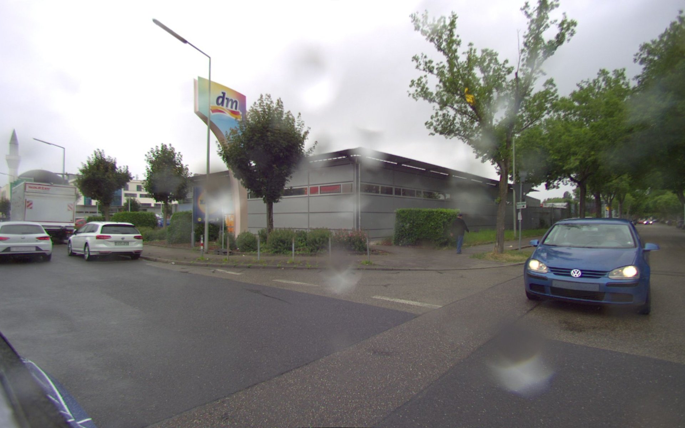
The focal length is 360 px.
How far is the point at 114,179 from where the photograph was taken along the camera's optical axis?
31.5 meters

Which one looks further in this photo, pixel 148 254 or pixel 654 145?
pixel 654 145

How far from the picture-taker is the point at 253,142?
14972 millimetres

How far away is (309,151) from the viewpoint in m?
17.3

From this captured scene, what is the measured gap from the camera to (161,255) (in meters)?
14.4

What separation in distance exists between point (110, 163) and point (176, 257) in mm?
24138

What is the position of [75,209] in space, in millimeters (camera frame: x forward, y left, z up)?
(22519, 16547, 198)

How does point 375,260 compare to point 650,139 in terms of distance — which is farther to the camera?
point 650,139

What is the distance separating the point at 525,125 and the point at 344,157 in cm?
937

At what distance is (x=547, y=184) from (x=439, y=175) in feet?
43.5

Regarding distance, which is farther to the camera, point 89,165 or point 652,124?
point 89,165

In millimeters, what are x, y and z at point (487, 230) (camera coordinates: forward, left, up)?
(24680, -10396, -1167)

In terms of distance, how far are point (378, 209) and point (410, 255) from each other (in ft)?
27.2

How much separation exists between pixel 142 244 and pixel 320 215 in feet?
34.1

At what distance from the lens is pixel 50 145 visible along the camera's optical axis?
112 ft

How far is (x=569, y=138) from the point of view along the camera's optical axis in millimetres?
24750

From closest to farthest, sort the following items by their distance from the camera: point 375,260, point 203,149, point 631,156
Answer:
point 375,260, point 203,149, point 631,156

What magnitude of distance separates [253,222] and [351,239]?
546 inches

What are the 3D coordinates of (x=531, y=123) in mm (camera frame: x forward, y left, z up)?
(14089, -7674, 3426)

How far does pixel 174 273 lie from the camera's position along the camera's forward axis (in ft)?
32.1

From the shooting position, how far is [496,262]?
39.7ft

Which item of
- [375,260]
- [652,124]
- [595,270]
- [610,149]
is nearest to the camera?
[595,270]

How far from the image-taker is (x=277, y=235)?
14.3 m
